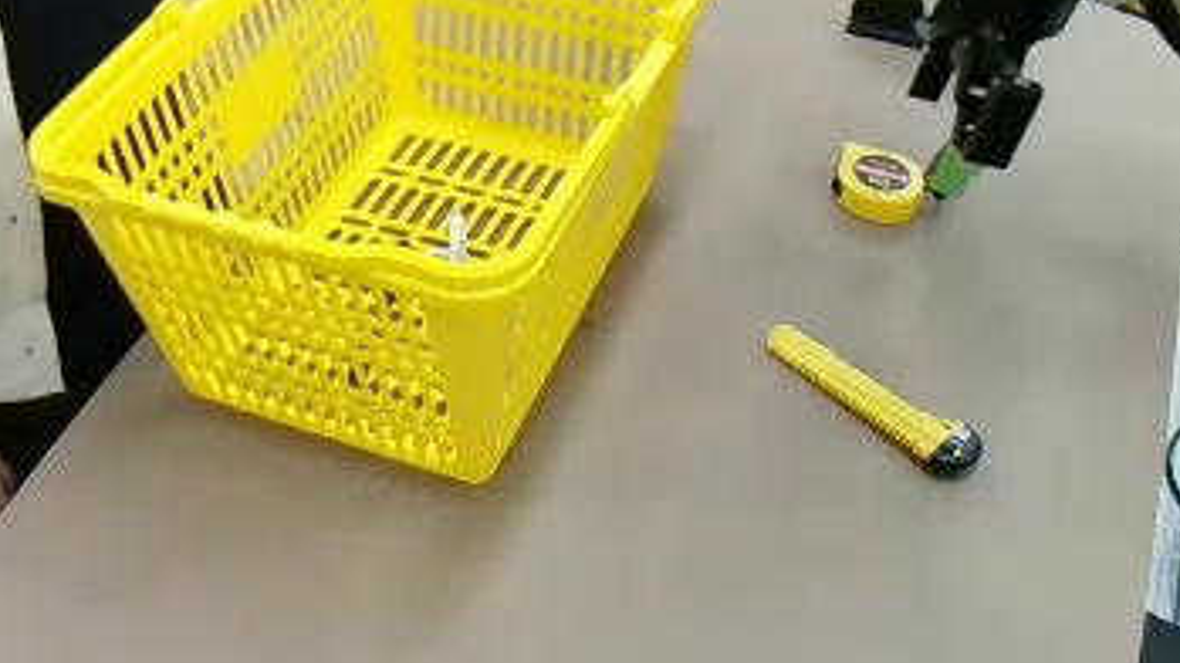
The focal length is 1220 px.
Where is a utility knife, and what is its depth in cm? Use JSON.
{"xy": [870, 400], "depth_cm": 68.5}
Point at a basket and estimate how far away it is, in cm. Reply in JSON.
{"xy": [397, 147], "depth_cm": 79.1}
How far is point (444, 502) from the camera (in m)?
0.632
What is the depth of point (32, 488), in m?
0.610
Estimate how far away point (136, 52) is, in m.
0.542
